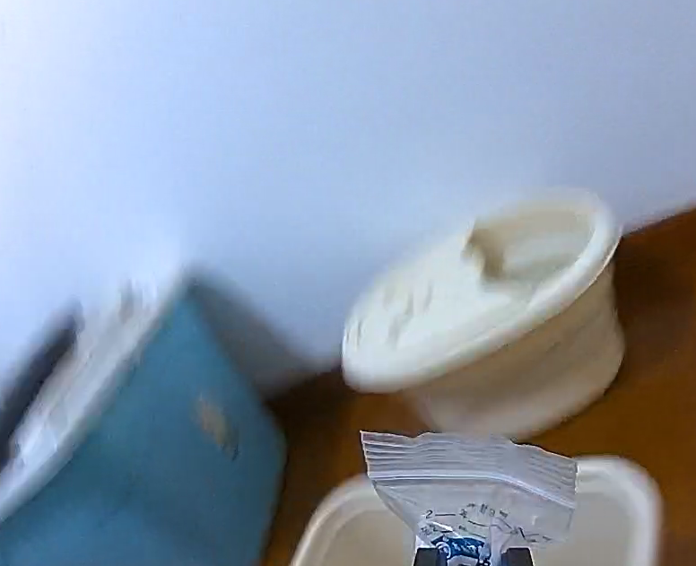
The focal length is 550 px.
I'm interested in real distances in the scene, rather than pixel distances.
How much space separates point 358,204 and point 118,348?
41.2 cm

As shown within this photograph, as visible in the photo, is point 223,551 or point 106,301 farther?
point 106,301

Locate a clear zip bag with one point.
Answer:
[475,486]

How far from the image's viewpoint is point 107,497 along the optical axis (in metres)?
0.672

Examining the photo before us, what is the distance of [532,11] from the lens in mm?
685

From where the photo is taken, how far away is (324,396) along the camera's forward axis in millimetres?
1038

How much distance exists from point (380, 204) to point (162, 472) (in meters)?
0.506

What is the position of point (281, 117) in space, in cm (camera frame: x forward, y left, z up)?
(81.3, 10.9, 25.3)

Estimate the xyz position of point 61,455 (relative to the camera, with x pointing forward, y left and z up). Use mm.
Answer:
(629, 386, -192)

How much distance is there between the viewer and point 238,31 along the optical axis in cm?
75.8

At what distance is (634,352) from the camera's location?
638 millimetres

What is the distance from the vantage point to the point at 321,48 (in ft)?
2.487

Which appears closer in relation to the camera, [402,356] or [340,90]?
[402,356]

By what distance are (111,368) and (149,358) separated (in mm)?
84

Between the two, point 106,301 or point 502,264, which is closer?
point 502,264

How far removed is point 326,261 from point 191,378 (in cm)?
28.6

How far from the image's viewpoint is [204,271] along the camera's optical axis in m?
0.950

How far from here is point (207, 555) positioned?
0.728 m
